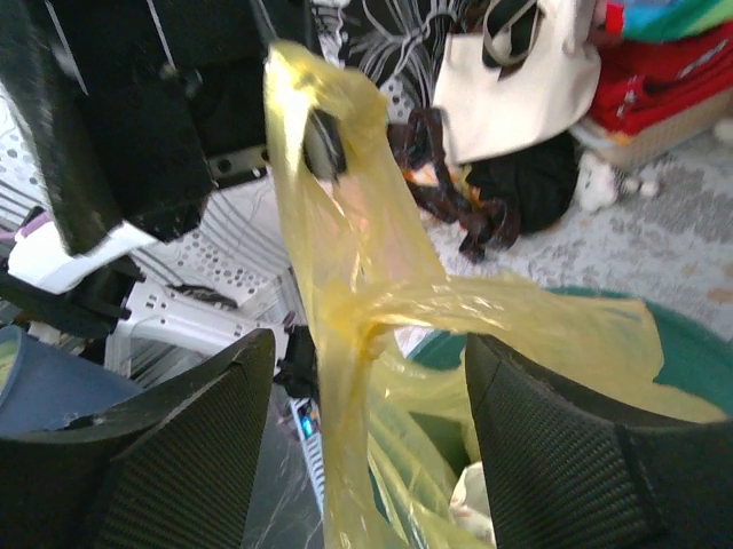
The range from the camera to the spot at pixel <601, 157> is 61 centimeters.
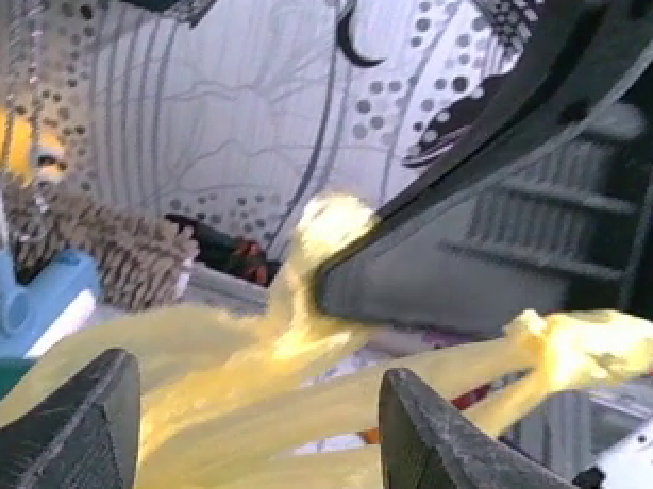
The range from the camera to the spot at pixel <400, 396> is 13 centimeters.
